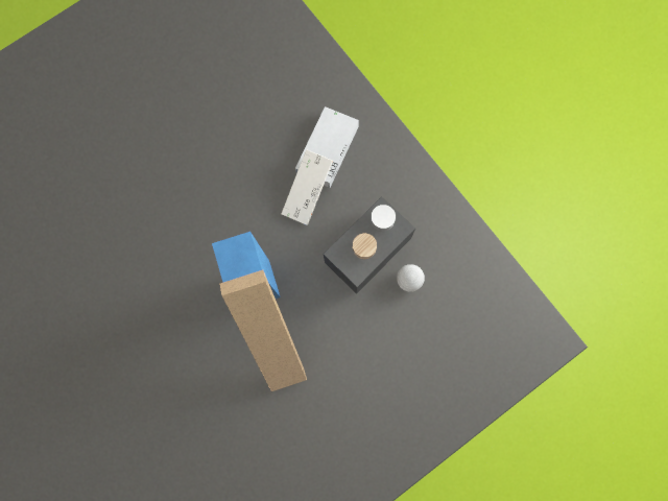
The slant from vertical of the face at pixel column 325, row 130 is 90°.
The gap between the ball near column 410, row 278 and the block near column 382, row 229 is 2 centimetres.
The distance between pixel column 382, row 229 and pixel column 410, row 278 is 8 centimetres.
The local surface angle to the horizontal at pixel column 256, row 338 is 59°.
